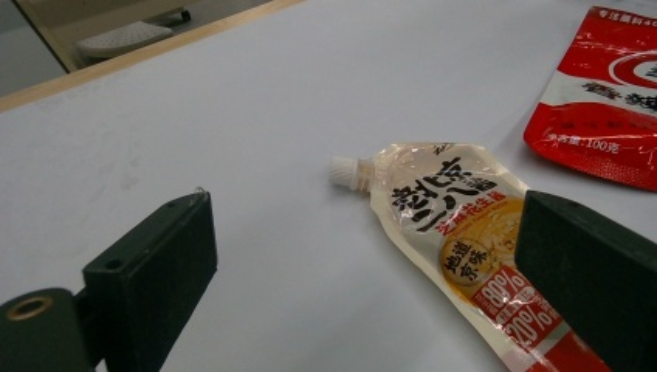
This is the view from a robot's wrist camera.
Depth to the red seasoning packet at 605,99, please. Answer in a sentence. From the lens, the red seasoning packet at 605,99 is about 233mm away.
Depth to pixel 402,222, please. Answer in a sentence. From the lens, pixel 402,222 is about 190mm away.
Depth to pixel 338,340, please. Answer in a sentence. From the lens, pixel 338,340 is about 157mm away.
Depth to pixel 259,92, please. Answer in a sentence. From the lens, pixel 259,92 is about 302mm away.
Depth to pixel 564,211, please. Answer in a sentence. From the lens, pixel 564,211 is about 68mm away.
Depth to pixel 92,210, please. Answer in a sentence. From the lens, pixel 92,210 is about 225mm away.
